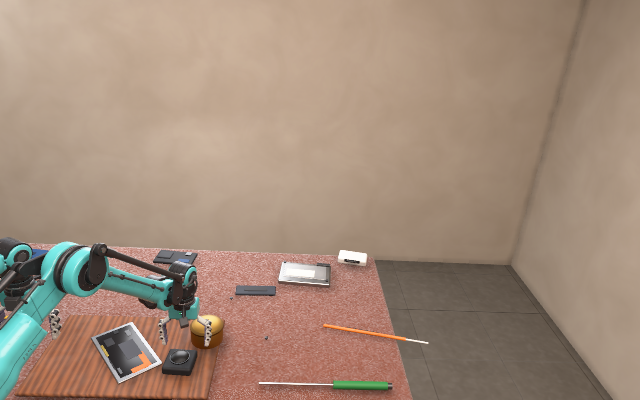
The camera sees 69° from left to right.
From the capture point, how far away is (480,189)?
3379 mm

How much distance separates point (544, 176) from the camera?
3239 mm

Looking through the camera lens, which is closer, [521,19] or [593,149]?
[593,149]

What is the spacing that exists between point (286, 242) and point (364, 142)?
3.131 ft

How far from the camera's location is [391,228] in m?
3.48

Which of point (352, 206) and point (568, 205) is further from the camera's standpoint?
point (352, 206)

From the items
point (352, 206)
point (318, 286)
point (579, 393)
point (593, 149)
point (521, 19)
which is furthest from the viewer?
point (352, 206)

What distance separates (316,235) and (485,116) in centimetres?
145.4

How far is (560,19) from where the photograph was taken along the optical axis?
9.556 feet

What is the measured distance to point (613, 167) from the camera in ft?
8.37

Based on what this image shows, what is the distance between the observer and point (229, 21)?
2839mm

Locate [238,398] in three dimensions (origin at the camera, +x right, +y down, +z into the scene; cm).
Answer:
(-24.3, 59.3, 139.1)

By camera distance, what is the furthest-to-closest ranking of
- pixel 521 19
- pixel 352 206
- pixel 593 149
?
pixel 352 206
pixel 521 19
pixel 593 149

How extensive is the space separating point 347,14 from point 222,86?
2.972 feet

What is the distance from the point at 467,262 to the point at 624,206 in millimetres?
1345

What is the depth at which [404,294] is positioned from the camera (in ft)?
10.51

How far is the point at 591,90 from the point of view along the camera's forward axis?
2.77 meters

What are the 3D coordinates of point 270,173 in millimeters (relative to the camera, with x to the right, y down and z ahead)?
(-347, -186, 3261)

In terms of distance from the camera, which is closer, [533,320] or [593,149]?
[593,149]

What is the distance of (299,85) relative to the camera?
301.7 cm

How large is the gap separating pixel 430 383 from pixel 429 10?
2177 millimetres

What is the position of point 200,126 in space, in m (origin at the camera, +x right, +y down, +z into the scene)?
(-0.796, -0.490, 3.102)

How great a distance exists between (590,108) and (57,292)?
9.556 feet
